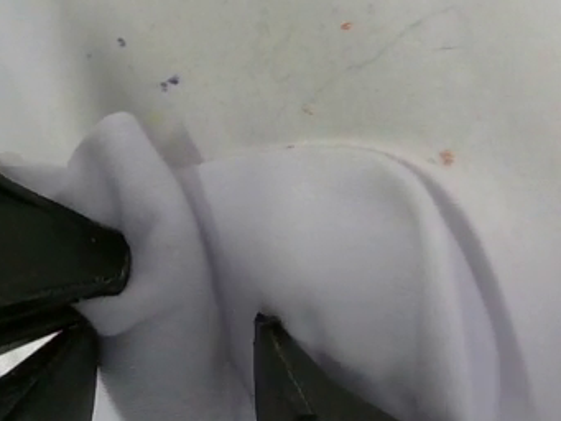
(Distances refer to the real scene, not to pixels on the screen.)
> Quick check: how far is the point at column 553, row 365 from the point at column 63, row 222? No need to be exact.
10 centimeters.
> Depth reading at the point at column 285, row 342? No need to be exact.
13 centimeters.
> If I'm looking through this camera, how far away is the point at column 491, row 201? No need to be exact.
11 centimeters.
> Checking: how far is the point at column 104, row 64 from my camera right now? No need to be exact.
15 centimeters.
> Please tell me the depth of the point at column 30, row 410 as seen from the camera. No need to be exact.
9 centimeters.
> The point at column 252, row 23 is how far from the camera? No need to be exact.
13 centimeters.
